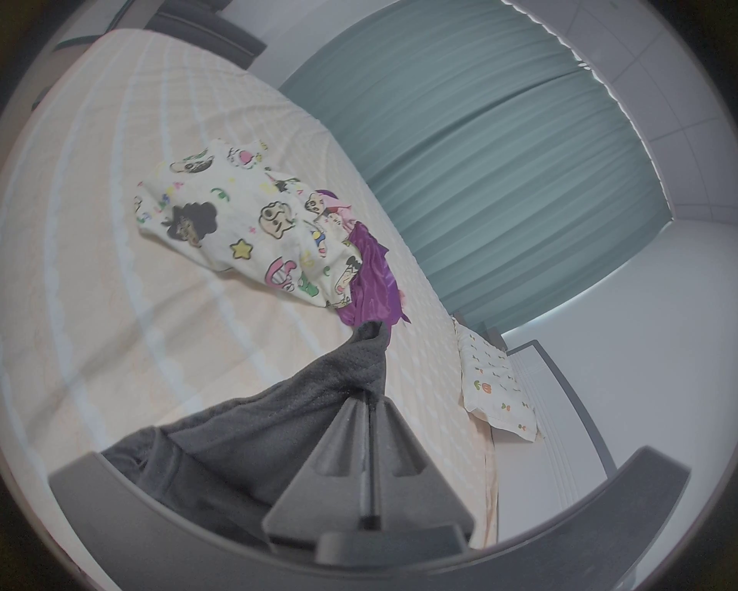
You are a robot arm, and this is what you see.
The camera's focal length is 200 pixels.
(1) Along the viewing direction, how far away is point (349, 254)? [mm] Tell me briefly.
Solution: In this image, the depth of point (349, 254) is roughly 288 mm.
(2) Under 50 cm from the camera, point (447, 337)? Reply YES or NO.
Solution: NO.
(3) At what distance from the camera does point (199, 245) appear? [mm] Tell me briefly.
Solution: From where the picture was taken, point (199, 245) is about 164 mm away.
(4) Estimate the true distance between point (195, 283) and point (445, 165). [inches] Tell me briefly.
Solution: Measured in 3D, the distance from point (195, 283) to point (445, 165) is 63.8 in.
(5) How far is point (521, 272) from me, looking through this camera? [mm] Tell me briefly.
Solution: From the lens, point (521, 272) is about 1294 mm away.
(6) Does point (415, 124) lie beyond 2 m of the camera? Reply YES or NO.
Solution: NO.
